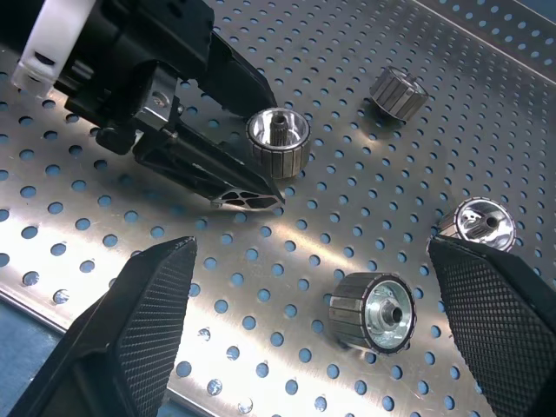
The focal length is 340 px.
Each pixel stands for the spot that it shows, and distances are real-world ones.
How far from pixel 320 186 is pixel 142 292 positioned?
0.546ft

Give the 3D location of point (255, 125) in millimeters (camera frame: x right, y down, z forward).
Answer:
(-10, -47, 195)

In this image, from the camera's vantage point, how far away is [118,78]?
0.409ft

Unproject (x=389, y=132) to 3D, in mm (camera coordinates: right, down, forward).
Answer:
(90, -58, 262)

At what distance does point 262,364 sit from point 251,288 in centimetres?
3.6

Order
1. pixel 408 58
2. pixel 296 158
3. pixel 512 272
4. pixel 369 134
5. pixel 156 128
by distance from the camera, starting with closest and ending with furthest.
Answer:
1. pixel 512 272
2. pixel 156 128
3. pixel 296 158
4. pixel 369 134
5. pixel 408 58

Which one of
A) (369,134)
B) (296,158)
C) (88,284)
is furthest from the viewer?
(369,134)

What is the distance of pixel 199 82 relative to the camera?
194mm

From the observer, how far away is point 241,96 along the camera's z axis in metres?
0.206

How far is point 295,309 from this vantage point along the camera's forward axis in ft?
0.587

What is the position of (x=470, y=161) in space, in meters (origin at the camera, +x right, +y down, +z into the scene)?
(0.160, -0.038, 0.275)

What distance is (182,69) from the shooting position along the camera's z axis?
0.426 feet

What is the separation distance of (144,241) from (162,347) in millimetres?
103

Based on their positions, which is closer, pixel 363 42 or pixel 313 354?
pixel 313 354

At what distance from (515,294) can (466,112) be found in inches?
11.15

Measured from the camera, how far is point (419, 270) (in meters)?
0.213

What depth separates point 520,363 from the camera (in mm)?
66

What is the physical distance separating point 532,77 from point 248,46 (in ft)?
1.061

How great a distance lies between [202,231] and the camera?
0.182 meters

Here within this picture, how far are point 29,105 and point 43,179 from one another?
0.049 meters

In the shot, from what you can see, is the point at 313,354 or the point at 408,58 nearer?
the point at 313,354

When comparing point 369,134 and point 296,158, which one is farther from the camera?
point 369,134

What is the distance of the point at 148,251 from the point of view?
86 millimetres
